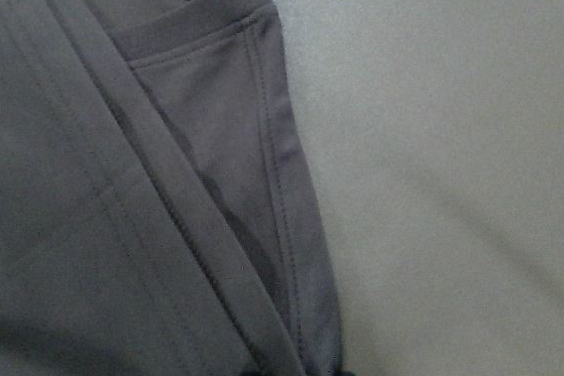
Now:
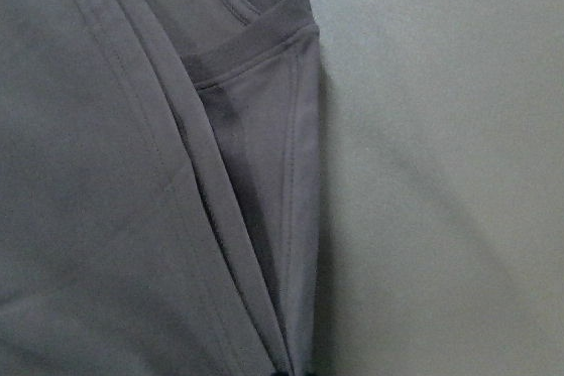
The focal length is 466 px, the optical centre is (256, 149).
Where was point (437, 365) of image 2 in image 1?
out of view
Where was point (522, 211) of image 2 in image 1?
[529, 210]
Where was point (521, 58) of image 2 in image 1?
[515, 27]
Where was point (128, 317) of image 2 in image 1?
[30, 367]
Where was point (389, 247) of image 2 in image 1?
[368, 262]
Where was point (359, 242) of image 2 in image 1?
[329, 257]
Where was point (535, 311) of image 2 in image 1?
[555, 339]
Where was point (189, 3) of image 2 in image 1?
out of view
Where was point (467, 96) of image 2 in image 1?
[454, 72]
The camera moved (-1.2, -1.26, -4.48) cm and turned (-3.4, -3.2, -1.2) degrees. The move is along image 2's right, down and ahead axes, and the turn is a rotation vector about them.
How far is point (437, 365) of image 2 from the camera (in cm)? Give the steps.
Match in image 1: out of view, so can't triangulate
Depth by eye ≈ 19.4 cm
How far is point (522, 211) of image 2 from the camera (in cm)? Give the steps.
Match in image 1: (529, 210)
Lens distortion: small
With the camera's turn undone = (529, 210) rotated by (3.4, 3.2, 1.2) degrees = (562, 190)
Parallax in x = 562 − 522 = 40 px
Pixels from centre = 562 − 256 = 306 px
Depth = (focal length × move right − pixels from centre × move ahead) ÷ parallax = (466 × (-1.2) − 306 × (-4.48)) ÷ 40 = (-559.2 − (-1370.88)) ÷ 40 = 811.68 ÷ 40 = 20.3 cm
